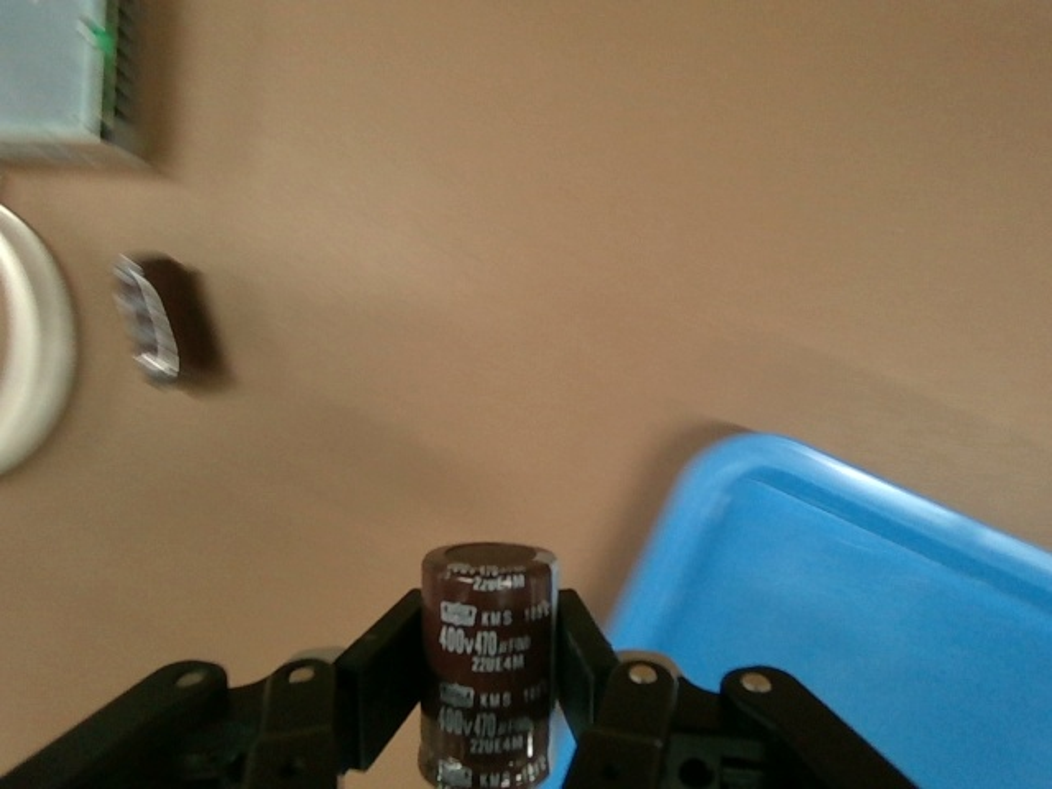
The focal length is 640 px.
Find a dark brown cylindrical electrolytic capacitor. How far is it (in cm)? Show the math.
Location: (487, 658)
Edge pixels: (428, 665), (553, 666)
Size in the image = sqrt((553 - 428)^2 + (666 - 665)^2) = 125 px
Real size ≈ 2.5 cm
Depth = focal length * real size / size in the image = 640 * 2.5 / 125 = 12.8 cm
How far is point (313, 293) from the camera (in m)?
0.32
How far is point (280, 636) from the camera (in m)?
0.33
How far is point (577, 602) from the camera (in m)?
0.15
